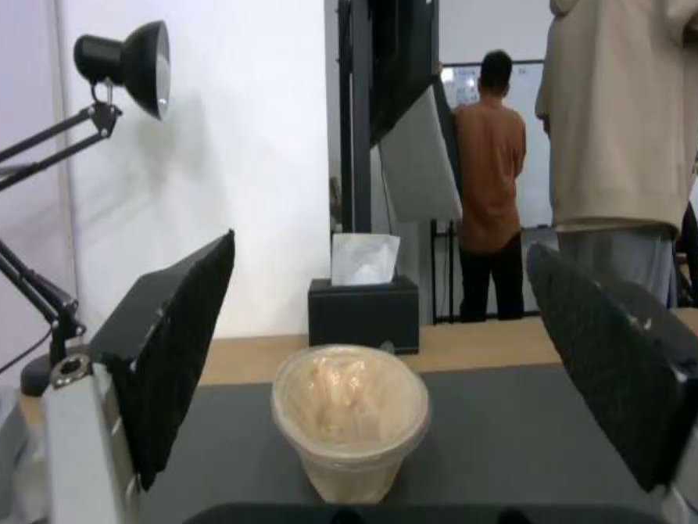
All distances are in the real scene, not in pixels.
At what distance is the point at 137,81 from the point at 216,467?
47.9cm

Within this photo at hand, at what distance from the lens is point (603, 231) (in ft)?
3.770

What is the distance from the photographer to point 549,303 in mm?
120

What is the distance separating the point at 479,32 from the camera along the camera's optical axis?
2.923 meters

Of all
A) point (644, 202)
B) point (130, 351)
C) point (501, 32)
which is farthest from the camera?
point (501, 32)

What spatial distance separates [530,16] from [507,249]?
5.003 ft

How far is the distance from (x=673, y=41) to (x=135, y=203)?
1.403 m

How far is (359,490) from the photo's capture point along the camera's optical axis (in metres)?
0.320

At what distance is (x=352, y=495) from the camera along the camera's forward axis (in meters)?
0.325

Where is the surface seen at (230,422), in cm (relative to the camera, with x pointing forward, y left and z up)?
(48.8, 15.1, -15.3)

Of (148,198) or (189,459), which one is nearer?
(189,459)

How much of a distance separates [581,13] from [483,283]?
1.600 metres

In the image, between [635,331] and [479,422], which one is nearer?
[635,331]

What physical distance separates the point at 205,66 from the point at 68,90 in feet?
0.920

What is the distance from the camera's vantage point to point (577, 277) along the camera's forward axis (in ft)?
0.348

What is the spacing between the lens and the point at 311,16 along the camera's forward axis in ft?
2.645

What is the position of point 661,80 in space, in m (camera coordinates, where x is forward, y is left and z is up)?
(1.039, -0.872, 0.380)

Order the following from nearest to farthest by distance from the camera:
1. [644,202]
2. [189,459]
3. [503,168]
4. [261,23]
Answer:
[189,459]
[261,23]
[644,202]
[503,168]

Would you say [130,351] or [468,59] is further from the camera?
[468,59]

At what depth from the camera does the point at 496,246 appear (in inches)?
96.35

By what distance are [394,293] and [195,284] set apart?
58.8 centimetres

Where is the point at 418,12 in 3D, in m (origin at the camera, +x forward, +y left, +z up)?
(0.792, -0.148, 0.394)

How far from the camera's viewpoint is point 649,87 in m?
1.047
